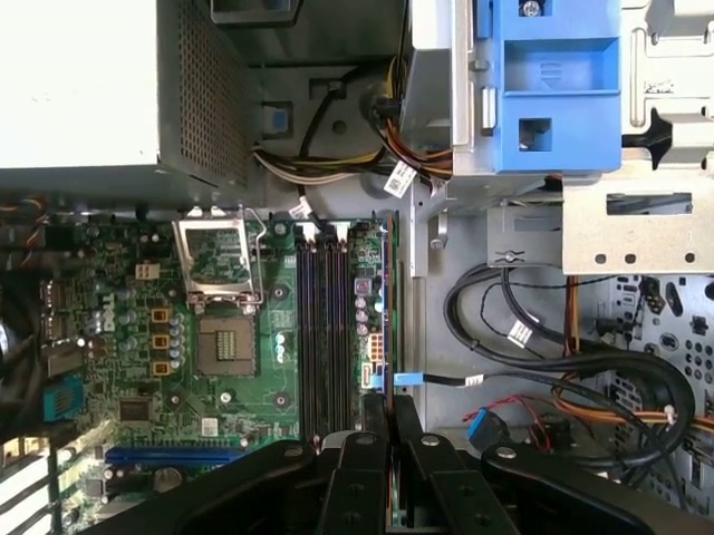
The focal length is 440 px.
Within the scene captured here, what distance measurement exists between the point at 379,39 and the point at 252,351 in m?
0.216

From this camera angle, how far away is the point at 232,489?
8.9cm

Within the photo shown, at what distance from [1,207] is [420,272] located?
0.822 ft

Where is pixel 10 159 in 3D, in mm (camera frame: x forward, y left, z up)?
(161, 128, 41)

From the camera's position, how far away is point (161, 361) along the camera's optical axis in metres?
0.306

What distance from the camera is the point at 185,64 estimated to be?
0.598ft

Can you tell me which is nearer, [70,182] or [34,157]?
[34,157]

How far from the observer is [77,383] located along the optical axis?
12.10 inches

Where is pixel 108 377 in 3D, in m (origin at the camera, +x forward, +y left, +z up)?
(0.311, 0.177, -0.075)

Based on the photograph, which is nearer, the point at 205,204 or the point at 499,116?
the point at 499,116

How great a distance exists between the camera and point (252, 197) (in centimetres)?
28.2

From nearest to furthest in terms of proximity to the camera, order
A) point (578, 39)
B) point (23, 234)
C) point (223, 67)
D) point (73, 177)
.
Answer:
point (578, 39) → point (73, 177) → point (223, 67) → point (23, 234)

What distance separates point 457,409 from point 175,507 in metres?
0.264

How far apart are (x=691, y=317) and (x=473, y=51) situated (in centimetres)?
18.9

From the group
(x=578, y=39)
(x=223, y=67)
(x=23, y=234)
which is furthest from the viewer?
(x=23, y=234)

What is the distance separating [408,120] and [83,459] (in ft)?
1.055

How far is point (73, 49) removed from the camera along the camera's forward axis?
158mm

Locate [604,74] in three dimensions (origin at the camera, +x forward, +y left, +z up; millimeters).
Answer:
(147, -83, 67)

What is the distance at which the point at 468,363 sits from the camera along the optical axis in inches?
12.44

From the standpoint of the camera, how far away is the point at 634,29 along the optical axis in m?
0.151

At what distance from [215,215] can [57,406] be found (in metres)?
0.166

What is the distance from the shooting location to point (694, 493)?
23.0cm

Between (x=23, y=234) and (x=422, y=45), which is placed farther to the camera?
(x=23, y=234)
